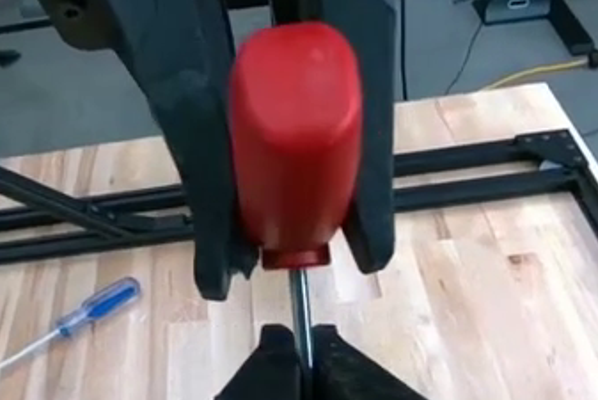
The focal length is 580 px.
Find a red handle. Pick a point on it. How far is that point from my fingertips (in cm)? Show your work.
Where the fingertips would meet: at (302, 348), depth ≈ 10.9 cm
Red handle: at (297, 86), depth ≈ 5.4 cm
Ahead = object depth - fingertip depth = 5.4 - 10.9 = -5.5 cm
Right of the fingertips ≈ -0.6 cm
Down from the fingertips ≈ -3.4 cm
Total distance = √(ahead² + right² + down²) = √((-5.5)² + (-0.6)² + (-3.4)²) = 6.5 cm
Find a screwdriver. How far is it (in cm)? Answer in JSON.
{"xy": [107, 301], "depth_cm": 60.3}
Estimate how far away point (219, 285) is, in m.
0.084
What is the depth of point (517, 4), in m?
2.175
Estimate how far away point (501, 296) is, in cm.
56.1
